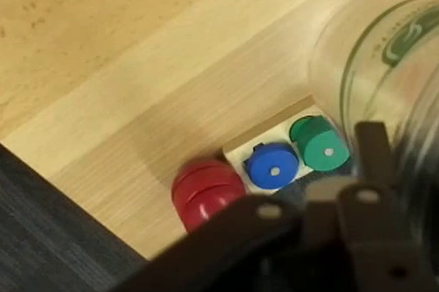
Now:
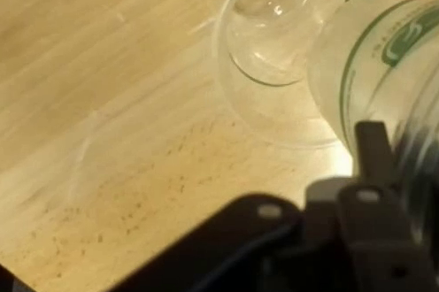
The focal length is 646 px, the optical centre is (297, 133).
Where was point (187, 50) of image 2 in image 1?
out of view
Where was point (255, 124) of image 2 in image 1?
out of view
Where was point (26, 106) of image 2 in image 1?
out of view
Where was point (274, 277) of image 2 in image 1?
on the gripper
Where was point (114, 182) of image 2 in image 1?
out of view
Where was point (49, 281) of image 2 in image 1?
out of view
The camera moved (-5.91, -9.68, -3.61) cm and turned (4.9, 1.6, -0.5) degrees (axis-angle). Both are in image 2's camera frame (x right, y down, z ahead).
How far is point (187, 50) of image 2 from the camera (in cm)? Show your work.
In image 1: out of view, so can't triangulate
Depth by eye: about 36.8 cm
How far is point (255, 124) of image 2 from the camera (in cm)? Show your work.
In image 1: out of view, so can't triangulate
Depth by eye: about 40.5 cm
